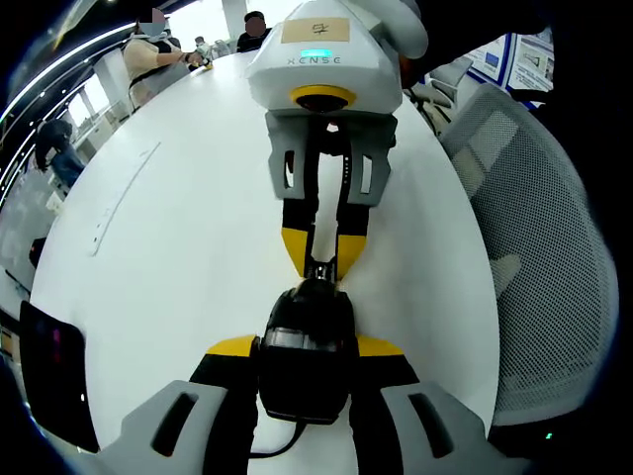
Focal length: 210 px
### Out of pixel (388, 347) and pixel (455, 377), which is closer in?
Should be pixel (388, 347).

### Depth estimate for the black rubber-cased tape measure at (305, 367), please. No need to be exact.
About 8 cm from the camera.

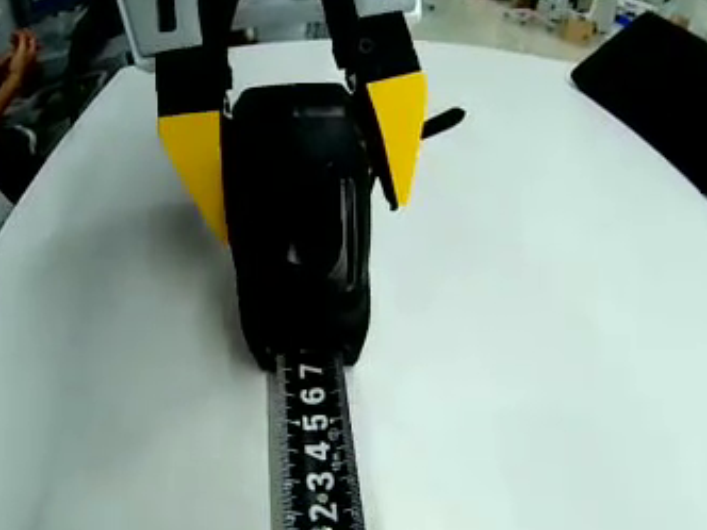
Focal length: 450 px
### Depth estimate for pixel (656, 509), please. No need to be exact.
About 12 cm from the camera.

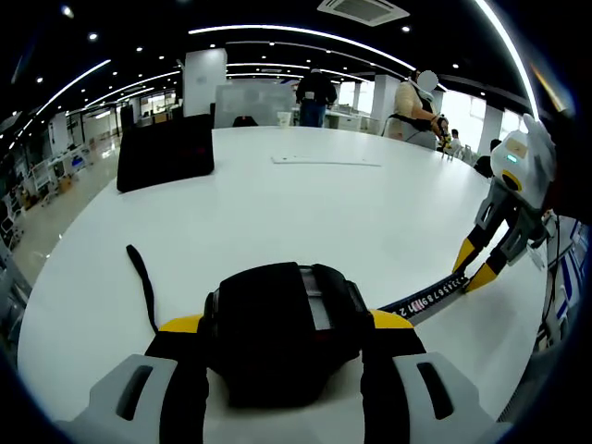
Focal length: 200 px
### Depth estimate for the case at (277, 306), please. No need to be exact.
About 7 cm from the camera.

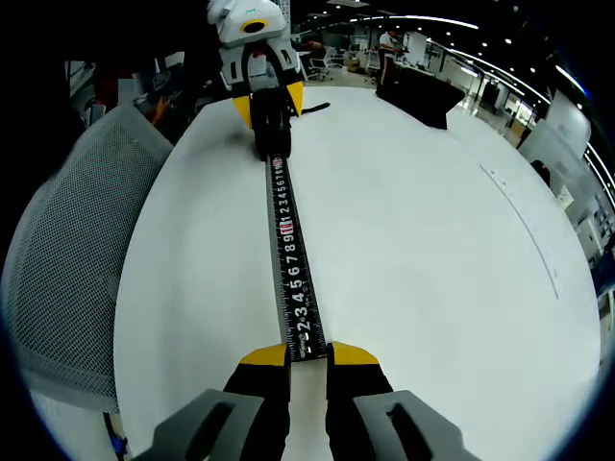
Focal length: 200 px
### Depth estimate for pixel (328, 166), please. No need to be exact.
About 23 cm from the camera.

